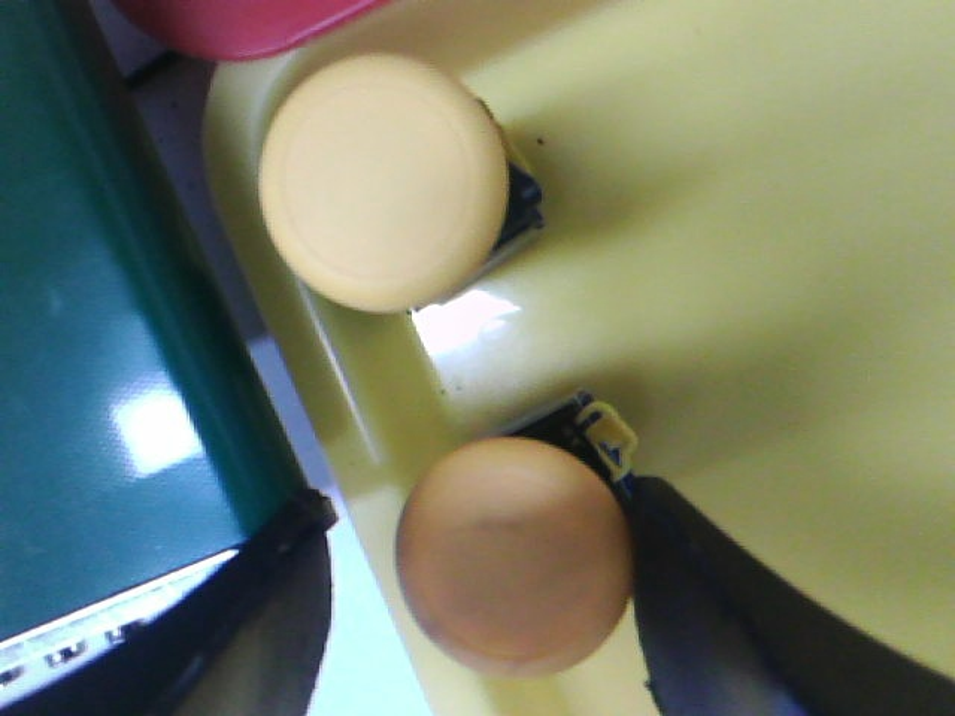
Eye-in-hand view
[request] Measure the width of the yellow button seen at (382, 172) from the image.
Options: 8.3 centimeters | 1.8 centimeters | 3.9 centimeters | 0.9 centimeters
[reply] 3.9 centimeters
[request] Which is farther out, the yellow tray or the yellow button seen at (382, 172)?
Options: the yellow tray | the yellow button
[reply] the yellow tray
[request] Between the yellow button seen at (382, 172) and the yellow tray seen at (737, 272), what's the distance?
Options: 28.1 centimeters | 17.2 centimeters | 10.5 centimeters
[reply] 10.5 centimeters
